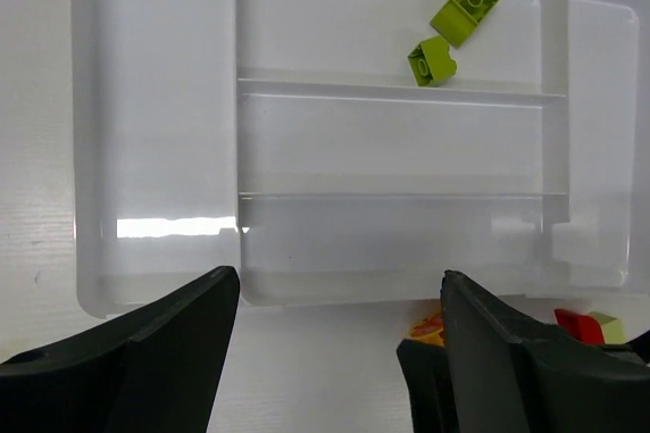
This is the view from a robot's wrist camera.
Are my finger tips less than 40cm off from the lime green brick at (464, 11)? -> Yes
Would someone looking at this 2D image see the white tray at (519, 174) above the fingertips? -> Yes
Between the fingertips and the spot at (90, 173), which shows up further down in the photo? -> The fingertips
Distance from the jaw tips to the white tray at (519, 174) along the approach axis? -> Around 20.4cm
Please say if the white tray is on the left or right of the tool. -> Right
